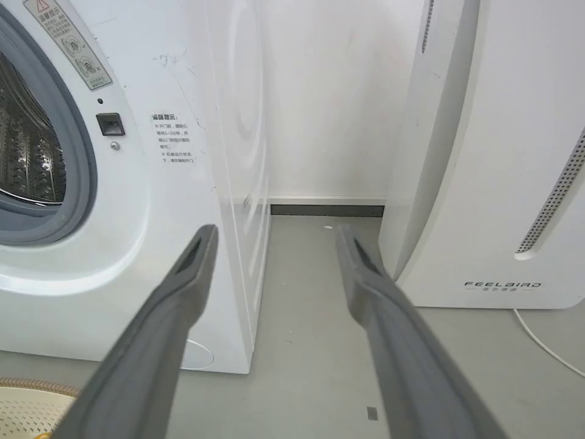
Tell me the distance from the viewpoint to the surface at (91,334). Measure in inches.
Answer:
19.0 inches
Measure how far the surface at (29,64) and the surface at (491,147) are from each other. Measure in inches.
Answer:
21.3 inches
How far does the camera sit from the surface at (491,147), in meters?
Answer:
0.423 meters
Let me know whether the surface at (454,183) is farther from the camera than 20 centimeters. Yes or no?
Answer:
yes
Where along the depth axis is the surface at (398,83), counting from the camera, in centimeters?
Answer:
71.5 centimeters
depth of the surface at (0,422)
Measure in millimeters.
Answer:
434 millimeters
